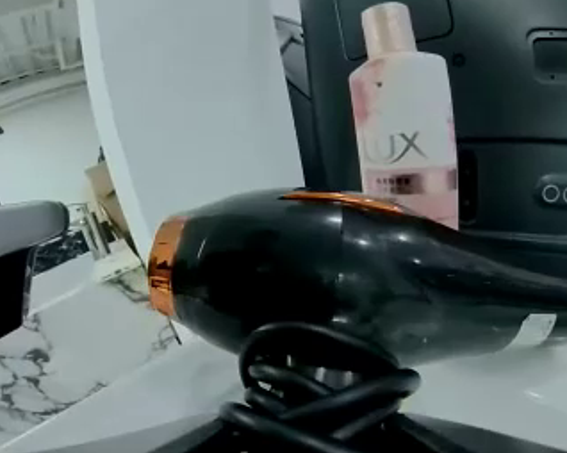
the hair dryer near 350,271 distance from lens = 3.4 in
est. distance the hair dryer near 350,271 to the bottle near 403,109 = 4.6 in
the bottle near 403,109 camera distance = 5.9 in
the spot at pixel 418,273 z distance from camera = 3.4 in
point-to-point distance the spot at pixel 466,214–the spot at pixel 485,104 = 5.5 in
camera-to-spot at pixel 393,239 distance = 3.5 in
